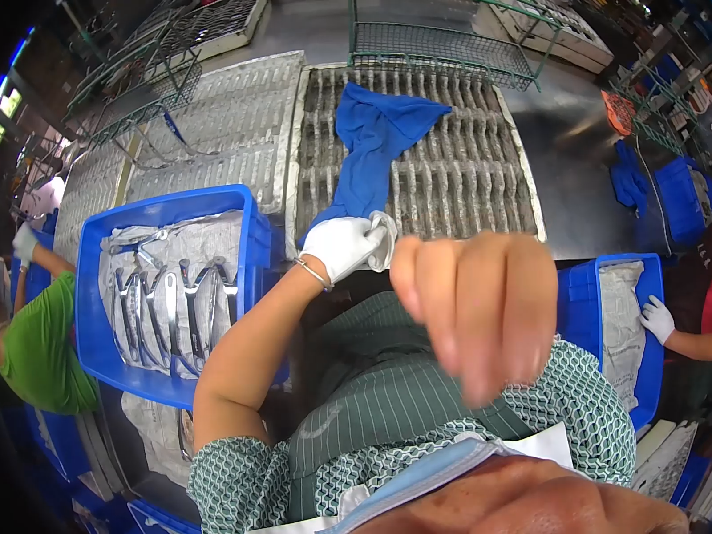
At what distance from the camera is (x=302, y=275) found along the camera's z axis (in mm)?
323

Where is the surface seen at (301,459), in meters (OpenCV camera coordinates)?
(-0.059, 0.189, 0.217)

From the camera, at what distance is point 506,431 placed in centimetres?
17.1

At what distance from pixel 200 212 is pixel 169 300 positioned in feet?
0.601

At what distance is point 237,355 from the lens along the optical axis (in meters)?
0.286

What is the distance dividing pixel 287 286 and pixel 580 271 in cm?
62.8

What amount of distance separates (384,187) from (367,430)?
0.444 meters

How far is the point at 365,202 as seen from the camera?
1.725 ft

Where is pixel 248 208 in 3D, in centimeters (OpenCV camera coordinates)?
(-16.4, -8.6, 38.4)

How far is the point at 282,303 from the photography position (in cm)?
31.0

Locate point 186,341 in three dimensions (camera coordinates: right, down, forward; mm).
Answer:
(-334, 145, 445)

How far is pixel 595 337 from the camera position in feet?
1.342

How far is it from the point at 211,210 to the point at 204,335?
0.231 m

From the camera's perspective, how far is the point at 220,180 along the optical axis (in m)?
0.576

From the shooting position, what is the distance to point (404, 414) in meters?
0.236

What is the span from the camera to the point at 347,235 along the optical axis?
1.100 feet

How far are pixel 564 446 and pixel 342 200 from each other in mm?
511
